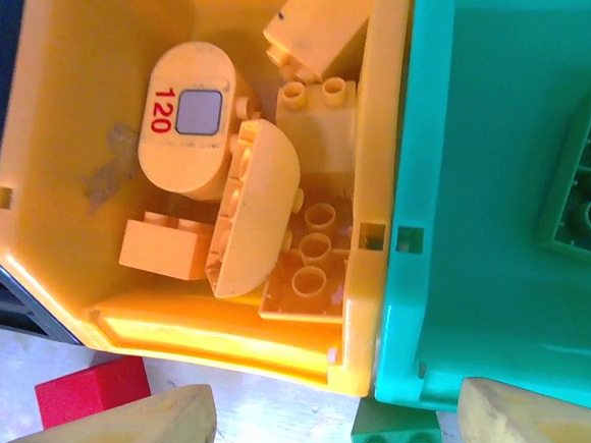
### To bring the orange bin at pixel [73, 185] to the small green brick at pixel [397, 440], is the motion to the right or to the left in the image?
right

### Would the fingertips end up beyond the orange bin at pixel [73, 185] if the gripper moved forward exactly 30mm? (yes/no)
no

### On screen, must the orange bin at pixel [73, 185] move down or up to reach the small green brick at pixel [397, 440]?
down

